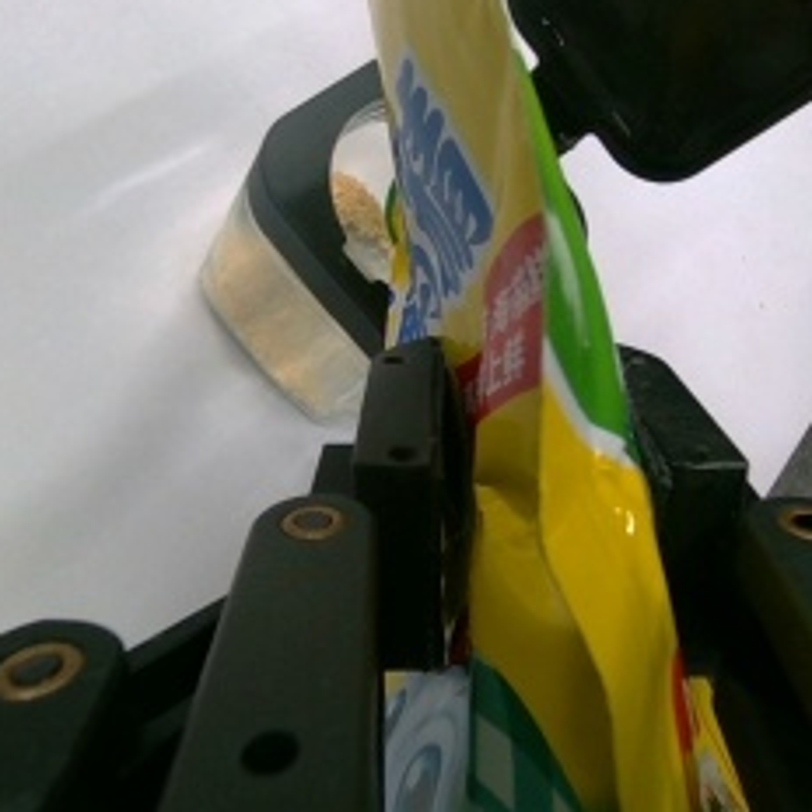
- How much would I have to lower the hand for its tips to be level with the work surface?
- The tool tip's height over the work surface is 14.2 cm.
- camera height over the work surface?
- The lens's height over the work surface is 23.6 cm.
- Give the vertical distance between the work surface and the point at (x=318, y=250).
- The point at (x=318, y=250) is 8.1 cm above the work surface.
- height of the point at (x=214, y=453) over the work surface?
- The point at (x=214, y=453) is 0.0 cm above the work surface.
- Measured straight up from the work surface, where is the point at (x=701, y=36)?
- Measured up from the work surface, the point at (x=701, y=36) is at 12.6 cm.
